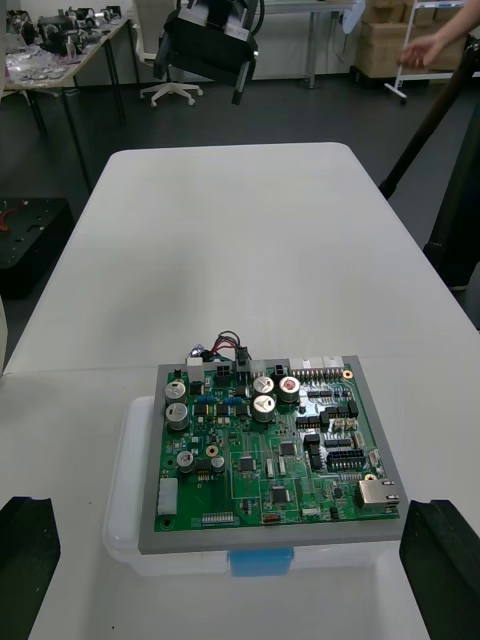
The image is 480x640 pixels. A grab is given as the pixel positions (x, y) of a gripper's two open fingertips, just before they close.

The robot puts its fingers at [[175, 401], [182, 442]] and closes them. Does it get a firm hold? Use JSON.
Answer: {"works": false, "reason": "blocked"}

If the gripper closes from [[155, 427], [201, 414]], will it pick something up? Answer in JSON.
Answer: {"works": true}

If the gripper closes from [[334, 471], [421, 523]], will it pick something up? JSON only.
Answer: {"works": true}

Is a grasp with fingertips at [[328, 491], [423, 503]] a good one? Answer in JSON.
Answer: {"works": true}

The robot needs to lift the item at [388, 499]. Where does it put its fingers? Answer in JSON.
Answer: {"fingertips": [[366, 468], [383, 526]]}

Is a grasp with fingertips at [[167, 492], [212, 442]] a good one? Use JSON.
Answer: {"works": true}

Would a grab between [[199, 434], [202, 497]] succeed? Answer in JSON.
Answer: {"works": true}

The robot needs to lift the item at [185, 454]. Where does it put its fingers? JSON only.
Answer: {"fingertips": [[200, 487], [202, 444]]}

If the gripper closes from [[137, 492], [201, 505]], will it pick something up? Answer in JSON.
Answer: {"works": true}

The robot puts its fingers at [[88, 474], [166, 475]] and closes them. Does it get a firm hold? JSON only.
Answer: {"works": false, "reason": "finger_hits_object"}

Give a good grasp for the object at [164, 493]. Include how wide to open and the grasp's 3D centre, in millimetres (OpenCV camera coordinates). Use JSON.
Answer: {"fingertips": [[145, 499], [193, 497]], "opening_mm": 35, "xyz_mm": [-47, 129, 285]}

